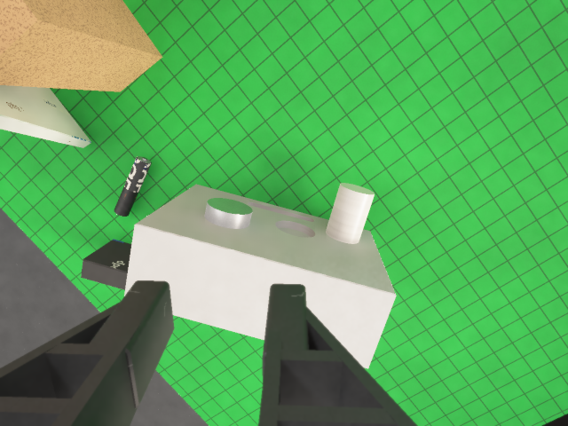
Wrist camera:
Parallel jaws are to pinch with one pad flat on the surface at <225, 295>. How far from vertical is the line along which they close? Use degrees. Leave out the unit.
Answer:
0
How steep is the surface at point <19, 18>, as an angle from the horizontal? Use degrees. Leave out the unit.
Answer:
0
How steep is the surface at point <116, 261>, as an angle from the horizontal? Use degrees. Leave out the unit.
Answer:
90
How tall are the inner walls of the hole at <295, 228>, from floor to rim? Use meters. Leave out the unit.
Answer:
0.005
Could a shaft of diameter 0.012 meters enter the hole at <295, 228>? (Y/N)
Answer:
Y
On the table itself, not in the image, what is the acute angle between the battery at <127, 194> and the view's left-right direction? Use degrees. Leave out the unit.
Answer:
61
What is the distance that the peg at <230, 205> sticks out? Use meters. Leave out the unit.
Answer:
0.008
